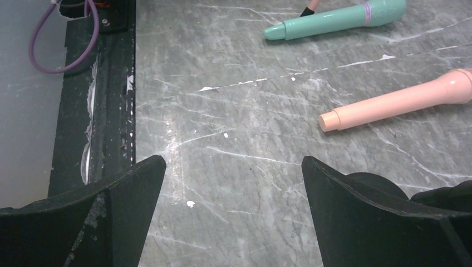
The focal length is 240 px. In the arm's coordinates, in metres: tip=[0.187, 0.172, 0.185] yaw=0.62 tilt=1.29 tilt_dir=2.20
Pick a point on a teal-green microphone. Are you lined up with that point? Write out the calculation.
Teal-green microphone: at (377, 12)
Where the gripper would land if lowered vertically: (242, 203)
Gap right in the picture ≈ 0.225 m
Gap up in the picture ≈ 0.294 m
Picture right, in the arm's axes = (cos(yaw), sin(yaw)) = (cos(0.62), sin(0.62)) = (0.814, 0.581)
Picture up, in the arm's axes = (-sin(yaw), cos(yaw)) = (-0.581, 0.814)
Move = gap right * picture right + gap up * picture up = 0.225 * (0.814, 0.581) + 0.294 * (-0.581, 0.814) = (0.012, 0.370) m
New position = tip + move = (0.187, 0.172) + (0.012, 0.370) = (0.199, 0.542) m
Length of the move = sqrt(0.012^2 + 0.370^2) = 0.370 m
Lined up (within 0.02 m)? 0.370 >= 0.02, so no
